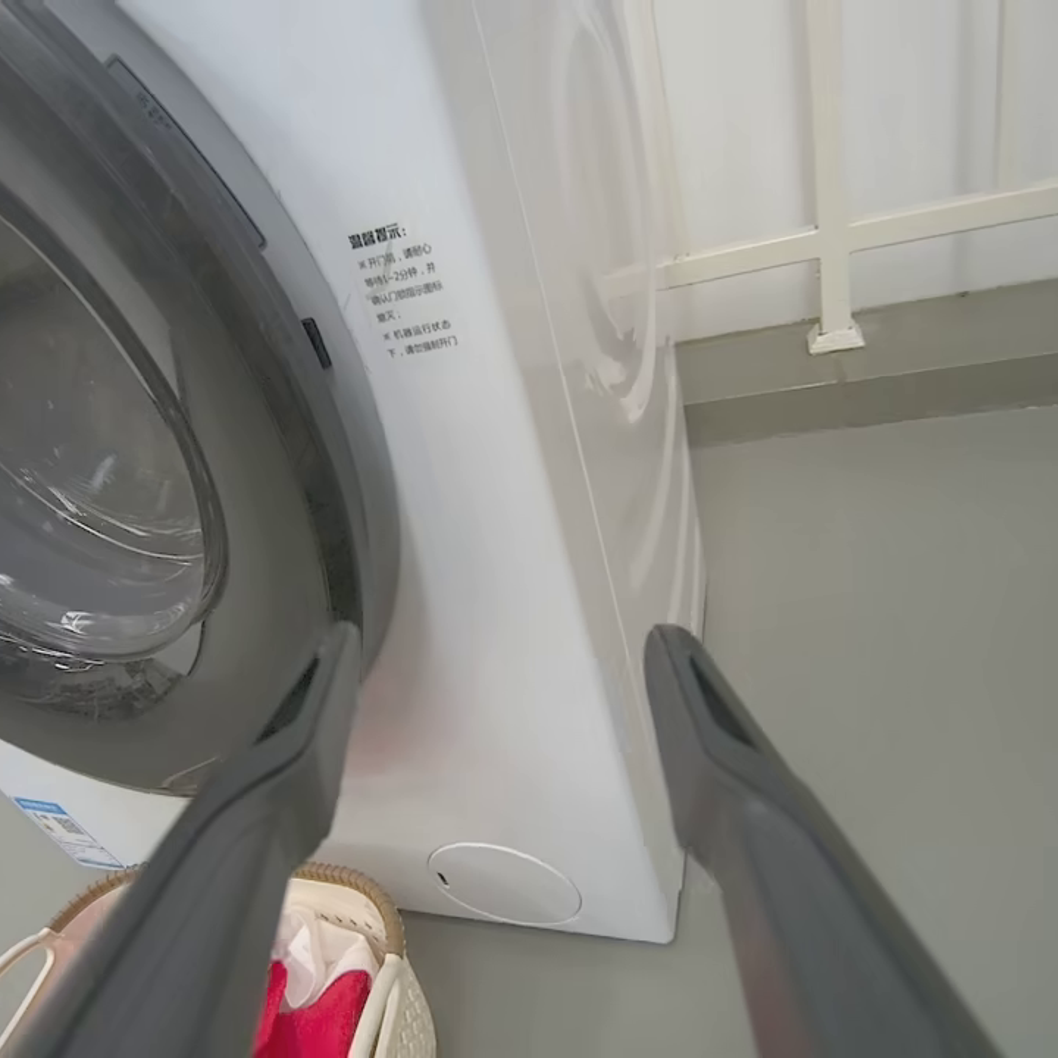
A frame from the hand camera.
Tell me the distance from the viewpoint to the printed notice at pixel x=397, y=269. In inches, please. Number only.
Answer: 10.6
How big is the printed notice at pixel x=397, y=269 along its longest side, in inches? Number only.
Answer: 1.9
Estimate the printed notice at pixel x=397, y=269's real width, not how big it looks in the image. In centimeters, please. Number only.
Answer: 3.3
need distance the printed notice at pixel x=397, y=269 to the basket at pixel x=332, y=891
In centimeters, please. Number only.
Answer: 41.1
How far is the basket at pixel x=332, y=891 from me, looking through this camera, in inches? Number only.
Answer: 19.0
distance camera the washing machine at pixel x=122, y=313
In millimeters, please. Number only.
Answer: 269
